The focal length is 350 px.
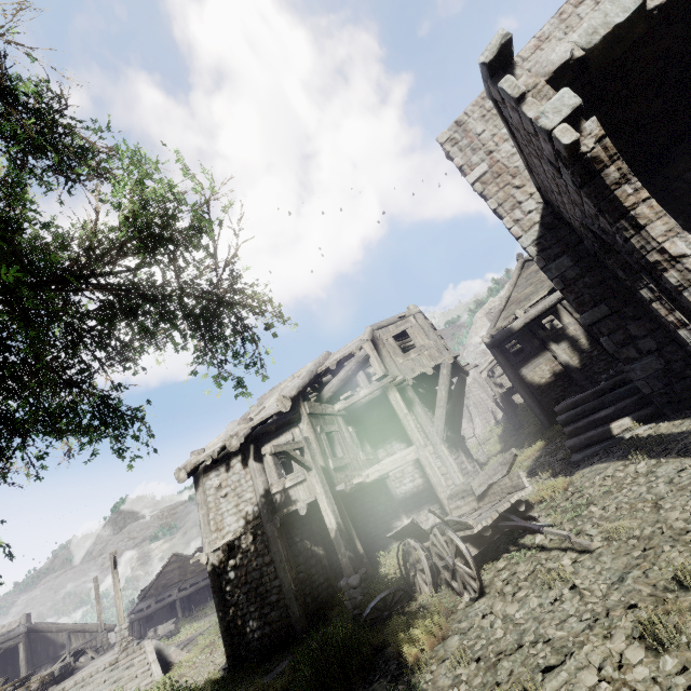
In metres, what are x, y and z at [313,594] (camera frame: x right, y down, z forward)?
(-0.96, 7.52, 10.45)

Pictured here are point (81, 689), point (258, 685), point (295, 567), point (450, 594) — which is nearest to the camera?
point (450, 594)

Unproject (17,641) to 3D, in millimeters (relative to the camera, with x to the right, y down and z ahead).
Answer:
(-24763, 22397, 26109)

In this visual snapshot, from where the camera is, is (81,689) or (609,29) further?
(81,689)

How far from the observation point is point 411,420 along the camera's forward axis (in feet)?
40.5

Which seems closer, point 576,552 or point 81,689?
point 576,552

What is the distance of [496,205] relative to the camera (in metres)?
11.0

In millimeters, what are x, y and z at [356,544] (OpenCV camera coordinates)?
(318, 5585, 9688)

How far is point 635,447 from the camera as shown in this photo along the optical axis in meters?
7.57

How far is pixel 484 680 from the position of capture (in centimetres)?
375

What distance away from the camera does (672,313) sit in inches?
270

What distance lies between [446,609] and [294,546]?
6618 mm

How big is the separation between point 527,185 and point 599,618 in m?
10.7

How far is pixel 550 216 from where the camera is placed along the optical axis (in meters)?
10.0

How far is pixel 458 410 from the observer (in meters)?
18.1

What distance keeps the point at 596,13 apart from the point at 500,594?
28.3ft

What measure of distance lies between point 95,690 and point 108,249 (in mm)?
22215

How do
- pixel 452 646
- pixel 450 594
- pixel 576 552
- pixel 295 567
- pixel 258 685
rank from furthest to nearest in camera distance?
pixel 295 567 > pixel 258 685 > pixel 450 594 > pixel 576 552 > pixel 452 646

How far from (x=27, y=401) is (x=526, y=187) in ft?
40.5

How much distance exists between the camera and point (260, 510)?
11.0 m

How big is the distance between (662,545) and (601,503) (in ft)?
7.44

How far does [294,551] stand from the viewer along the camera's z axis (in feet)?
35.5
